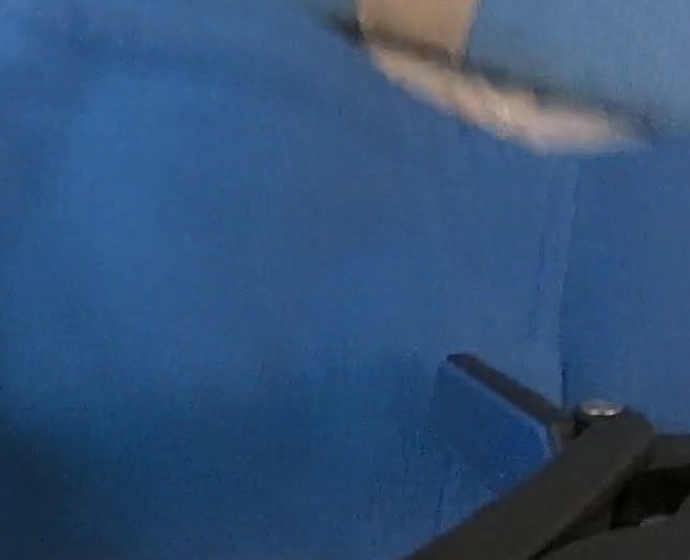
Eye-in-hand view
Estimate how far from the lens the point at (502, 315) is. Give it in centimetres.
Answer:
It's roughly 19.1 centimetres from the lens.
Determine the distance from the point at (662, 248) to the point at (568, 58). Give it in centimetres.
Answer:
It's about 9.8 centimetres.
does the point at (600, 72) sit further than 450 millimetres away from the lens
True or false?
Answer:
false
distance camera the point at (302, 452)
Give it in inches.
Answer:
Maybe 6.5 inches.
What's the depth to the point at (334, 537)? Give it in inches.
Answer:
5.7 inches from the camera.
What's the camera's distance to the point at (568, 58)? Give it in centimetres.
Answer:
Approximately 26.8 centimetres.
